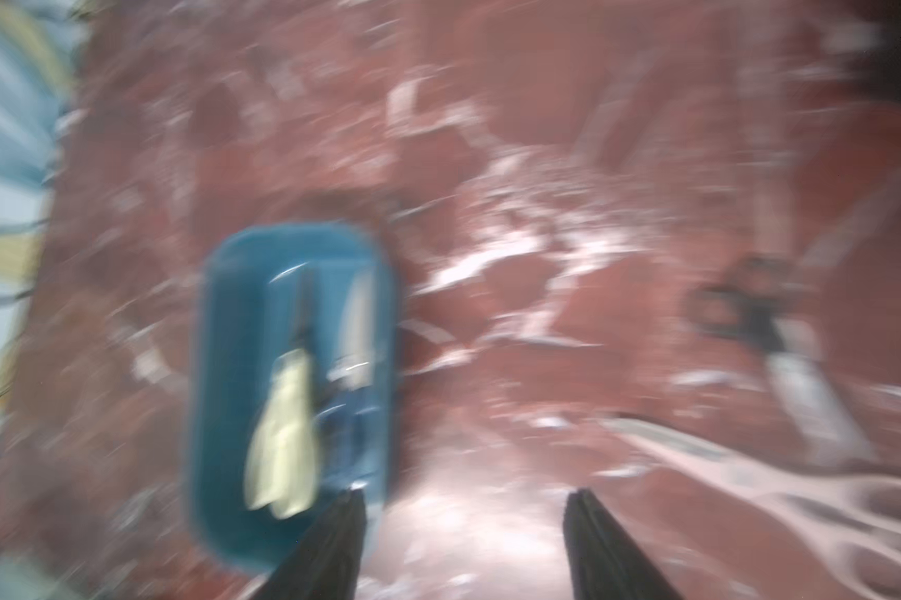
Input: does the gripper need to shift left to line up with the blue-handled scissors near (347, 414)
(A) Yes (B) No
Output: A
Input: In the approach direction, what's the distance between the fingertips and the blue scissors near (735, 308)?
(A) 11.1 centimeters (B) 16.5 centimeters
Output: B
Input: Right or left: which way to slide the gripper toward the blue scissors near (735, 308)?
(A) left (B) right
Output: B
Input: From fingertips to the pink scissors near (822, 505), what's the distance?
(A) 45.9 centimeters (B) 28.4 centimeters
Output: B
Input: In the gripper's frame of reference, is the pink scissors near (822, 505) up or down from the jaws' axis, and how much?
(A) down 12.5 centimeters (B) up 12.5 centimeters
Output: A
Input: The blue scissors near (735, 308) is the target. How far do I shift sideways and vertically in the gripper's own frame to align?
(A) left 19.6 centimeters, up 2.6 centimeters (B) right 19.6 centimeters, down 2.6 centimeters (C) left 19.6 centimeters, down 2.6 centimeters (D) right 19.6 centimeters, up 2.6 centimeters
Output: B
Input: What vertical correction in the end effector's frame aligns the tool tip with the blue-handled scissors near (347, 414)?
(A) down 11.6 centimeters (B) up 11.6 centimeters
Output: A
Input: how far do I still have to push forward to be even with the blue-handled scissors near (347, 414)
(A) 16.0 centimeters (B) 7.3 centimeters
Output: A
